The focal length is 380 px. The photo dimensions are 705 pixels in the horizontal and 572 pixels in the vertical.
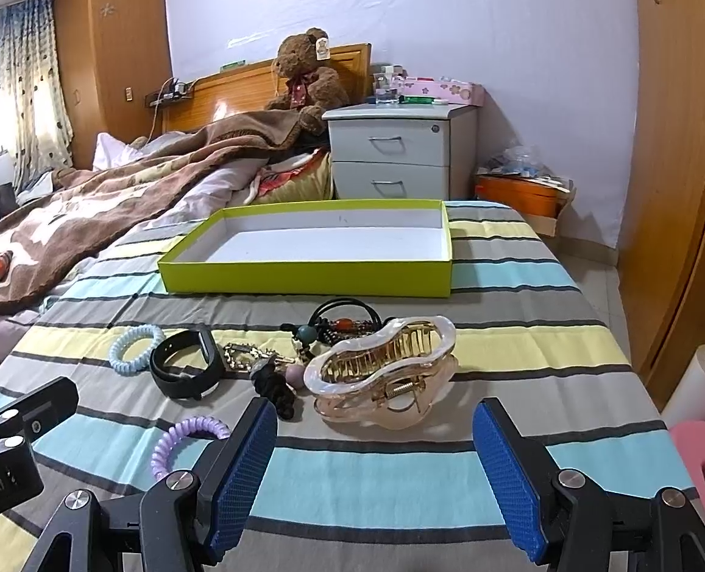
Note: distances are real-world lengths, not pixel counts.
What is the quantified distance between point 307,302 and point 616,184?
1402mm

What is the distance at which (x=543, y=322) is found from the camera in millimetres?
259

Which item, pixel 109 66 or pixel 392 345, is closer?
pixel 392 345

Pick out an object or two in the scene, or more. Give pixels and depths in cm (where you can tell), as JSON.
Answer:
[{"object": "gold chain", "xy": [250, 356]}, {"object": "black smart band", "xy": [189, 365]}, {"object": "wardrobe", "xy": [680, 115]}, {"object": "empty lime-green box", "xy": [308, 274], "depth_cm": 30.9}, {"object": "purple coil hair tie", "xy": [186, 444]}, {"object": "light blue coil hair tie", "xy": [136, 348]}]

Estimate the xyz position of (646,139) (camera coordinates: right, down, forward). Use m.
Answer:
(0.895, -0.478, 0.828)

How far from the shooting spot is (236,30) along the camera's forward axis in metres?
1.63

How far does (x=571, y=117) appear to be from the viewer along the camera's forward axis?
112.7 cm

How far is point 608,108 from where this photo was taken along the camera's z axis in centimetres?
103.5

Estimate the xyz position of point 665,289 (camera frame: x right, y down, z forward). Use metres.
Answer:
(0.673, -0.006, 0.604)

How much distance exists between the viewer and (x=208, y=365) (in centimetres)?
23.3

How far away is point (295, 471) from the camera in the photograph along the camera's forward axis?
176 mm

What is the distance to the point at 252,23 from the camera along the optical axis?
1564 millimetres

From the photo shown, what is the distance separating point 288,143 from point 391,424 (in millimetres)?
1175

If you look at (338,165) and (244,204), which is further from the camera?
(338,165)

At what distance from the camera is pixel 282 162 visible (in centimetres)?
117.4

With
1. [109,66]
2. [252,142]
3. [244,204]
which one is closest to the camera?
[244,204]

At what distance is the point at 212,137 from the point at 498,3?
1204 millimetres

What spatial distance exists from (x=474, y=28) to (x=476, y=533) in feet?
5.10
